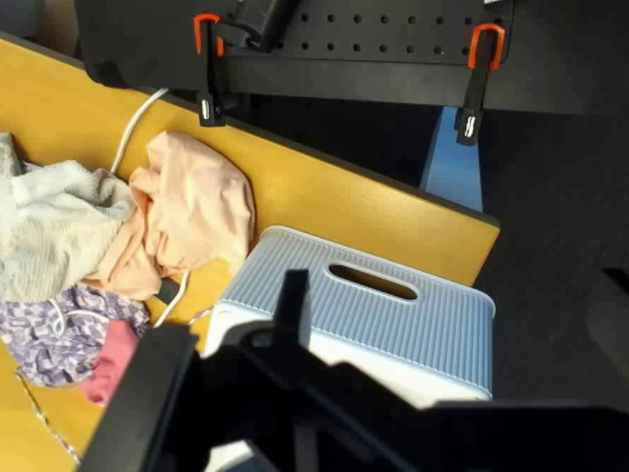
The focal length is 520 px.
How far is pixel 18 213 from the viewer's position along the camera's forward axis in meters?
0.62

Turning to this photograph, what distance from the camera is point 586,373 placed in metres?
1.41

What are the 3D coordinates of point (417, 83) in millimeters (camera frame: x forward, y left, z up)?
(498, -100, 149)

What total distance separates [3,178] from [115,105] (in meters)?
0.16

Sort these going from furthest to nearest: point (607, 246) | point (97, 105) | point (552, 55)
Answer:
point (607, 246) → point (97, 105) → point (552, 55)

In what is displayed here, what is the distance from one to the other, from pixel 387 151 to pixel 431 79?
2.702ft

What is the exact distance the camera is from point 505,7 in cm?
44.4

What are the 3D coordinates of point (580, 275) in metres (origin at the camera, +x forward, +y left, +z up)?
(1.304, -0.696, -0.103)

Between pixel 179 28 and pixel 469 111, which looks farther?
pixel 179 28

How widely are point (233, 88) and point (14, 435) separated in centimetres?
72.5

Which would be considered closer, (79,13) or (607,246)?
(79,13)

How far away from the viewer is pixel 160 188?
59.4cm

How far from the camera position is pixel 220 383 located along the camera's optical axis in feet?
0.36

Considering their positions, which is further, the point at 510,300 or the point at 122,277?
the point at 510,300

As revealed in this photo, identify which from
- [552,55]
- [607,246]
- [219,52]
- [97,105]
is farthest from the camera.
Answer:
[607,246]

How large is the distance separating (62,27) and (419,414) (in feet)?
2.22

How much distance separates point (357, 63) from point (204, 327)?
0.40 metres

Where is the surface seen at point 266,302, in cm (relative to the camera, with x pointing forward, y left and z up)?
(49.4, 4.4, -6.3)

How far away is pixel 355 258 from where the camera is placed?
594 mm

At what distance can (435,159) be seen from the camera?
69.4 cm

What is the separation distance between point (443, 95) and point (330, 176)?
0.499 ft

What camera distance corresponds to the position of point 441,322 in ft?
1.69

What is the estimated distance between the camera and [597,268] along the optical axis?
4.218 ft
